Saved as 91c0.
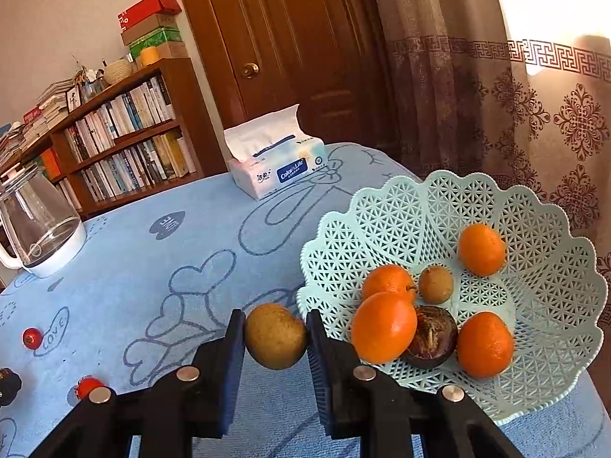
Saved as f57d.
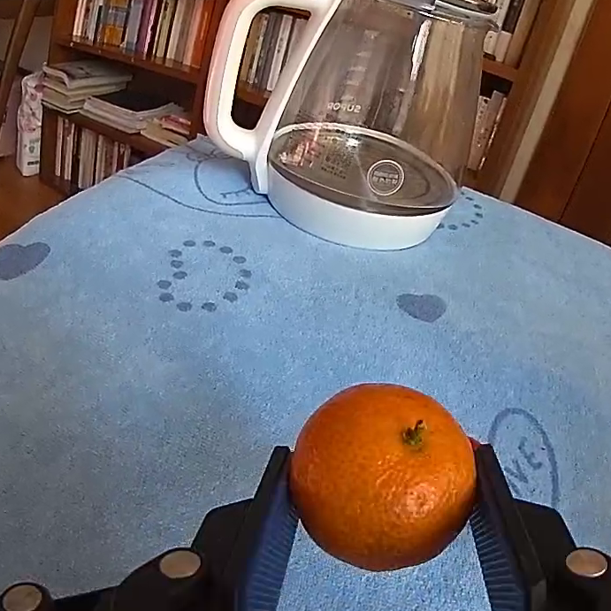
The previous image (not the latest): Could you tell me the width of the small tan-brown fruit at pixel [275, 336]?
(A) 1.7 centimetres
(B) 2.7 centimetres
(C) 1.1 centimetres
B
